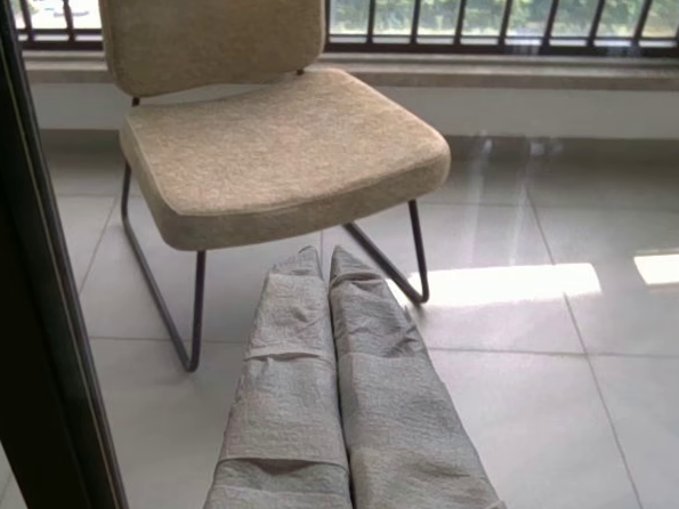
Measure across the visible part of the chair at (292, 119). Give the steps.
True size ≈ 60.9 cm
Opposite edges: (120, 143), (400, 105)
Apparent size = sqrt((400 - 120)^2 + (143 - 105)^2) = 283 px
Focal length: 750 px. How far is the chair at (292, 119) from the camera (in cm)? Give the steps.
Distance = focal length * true size / apparent size = 750 * 60.9 / 283 = 161.4 cm
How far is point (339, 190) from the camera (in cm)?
138.7
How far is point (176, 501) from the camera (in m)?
1.363
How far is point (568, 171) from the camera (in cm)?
204.3
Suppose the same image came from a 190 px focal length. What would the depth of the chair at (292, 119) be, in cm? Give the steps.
Distance = focal length * true size / apparent size = 190 * 60.9 / 283 = 40.9 cm
